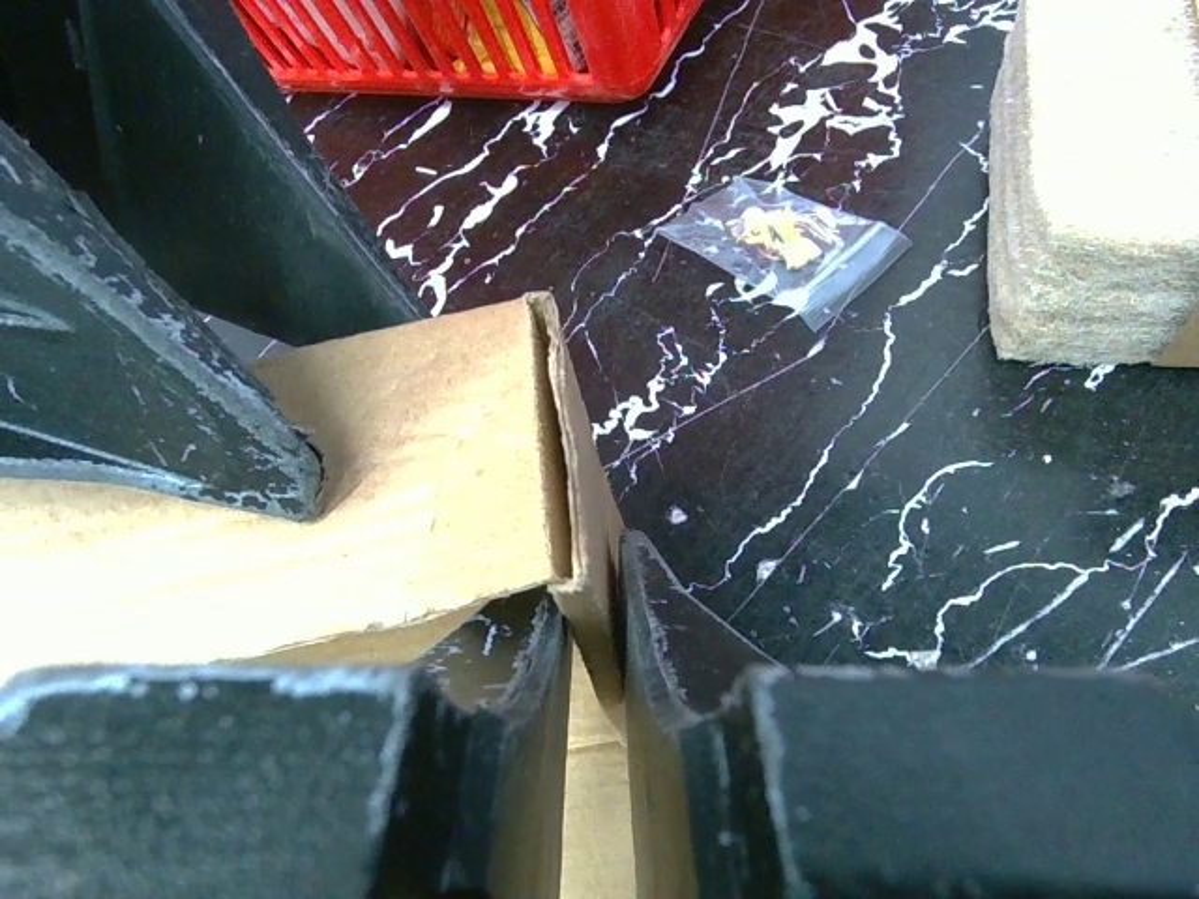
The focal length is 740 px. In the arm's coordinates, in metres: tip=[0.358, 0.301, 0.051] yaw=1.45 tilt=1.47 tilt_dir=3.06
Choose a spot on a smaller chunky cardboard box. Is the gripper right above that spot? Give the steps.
Smaller chunky cardboard box: pixel (469, 497)
Where the gripper would land: (598, 553)
Offset right in the image ≈ -0.001 m
Offset up in the image ≈ -0.016 m (measured parallel to the ground, though from here the point appears above the landing spot)
Image right, in the arm's axes = (cos(yaw), sin(yaw)) = (cos(1.45), sin(1.45)) = (0.121, 0.993)
Image up, in the arm's axes = (-sin(yaw), cos(yaw)) = (-0.993, 0.121)
Move = offset right × image right + offset up × image up = -0.001 × (0.121, 0.993) + (-0.016) × (-0.993, 0.121) = (0.016, -0.003) m
Goal = tip + move = (0.358, 0.301) + (0.016, -0.003) = (0.374, 0.298) m
Distance to move = √(0.016² + (-0.003)²) = 0.016 m
Lined up (within 0.02 m)? 0.016 < 0.02, so yes
